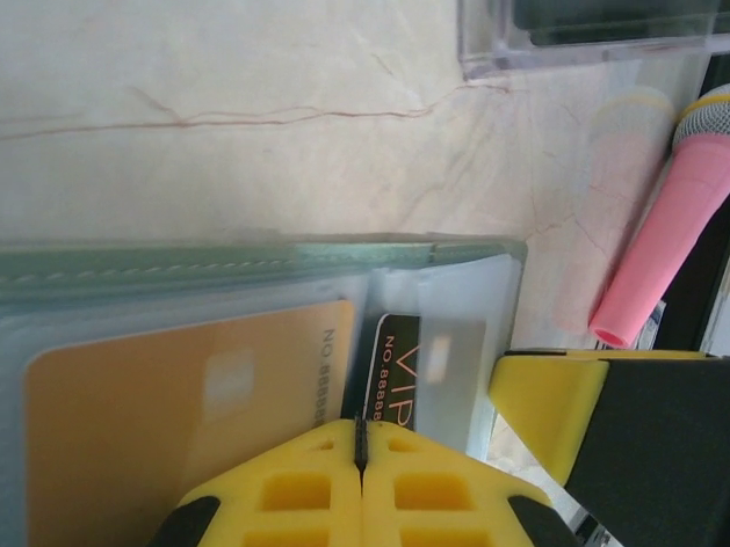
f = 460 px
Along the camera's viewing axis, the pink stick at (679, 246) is 24 cm out.
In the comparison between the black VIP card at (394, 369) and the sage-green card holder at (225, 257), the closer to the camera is the sage-green card holder.
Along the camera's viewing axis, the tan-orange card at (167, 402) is 7 cm out.
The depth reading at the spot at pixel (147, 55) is 6 cm.
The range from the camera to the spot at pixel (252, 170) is 7 cm.
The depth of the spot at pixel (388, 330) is 10 cm.
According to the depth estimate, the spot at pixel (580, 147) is 18 cm from the camera.
